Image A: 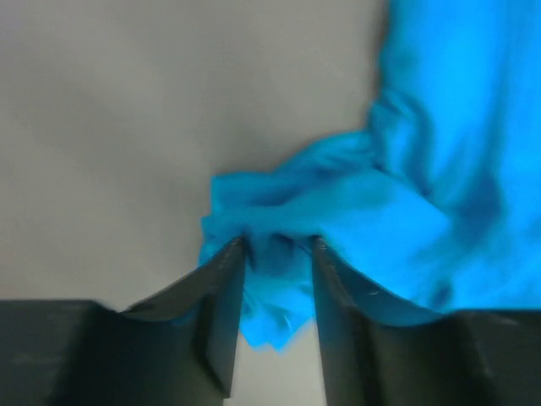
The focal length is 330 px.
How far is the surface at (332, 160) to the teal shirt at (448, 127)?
2.8in
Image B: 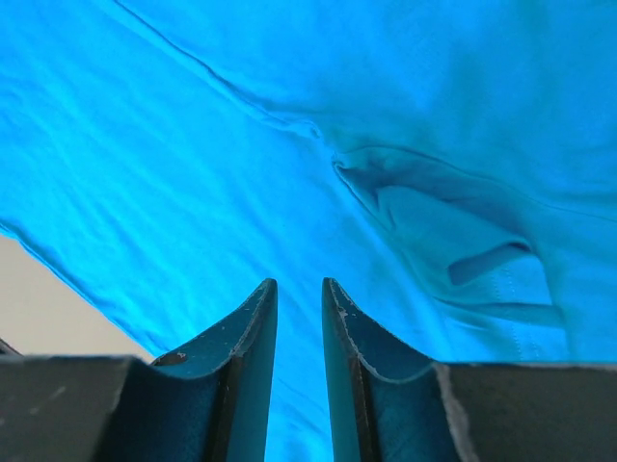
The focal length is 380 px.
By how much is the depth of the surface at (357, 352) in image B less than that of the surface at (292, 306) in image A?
4.3in
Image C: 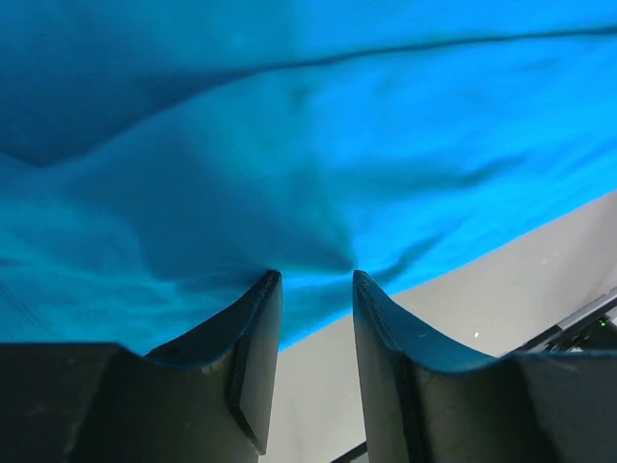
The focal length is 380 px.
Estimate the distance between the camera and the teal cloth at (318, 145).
4.8in
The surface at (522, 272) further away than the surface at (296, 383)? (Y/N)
Y
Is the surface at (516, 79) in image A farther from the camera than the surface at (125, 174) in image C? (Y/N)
Y
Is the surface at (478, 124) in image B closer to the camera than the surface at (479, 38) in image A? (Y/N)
Y
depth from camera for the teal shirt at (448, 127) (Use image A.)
7.7in
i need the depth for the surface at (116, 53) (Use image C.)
3.3in
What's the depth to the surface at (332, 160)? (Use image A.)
7.8in
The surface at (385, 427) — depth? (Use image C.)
2.8in
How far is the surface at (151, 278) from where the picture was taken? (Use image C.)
4.9in
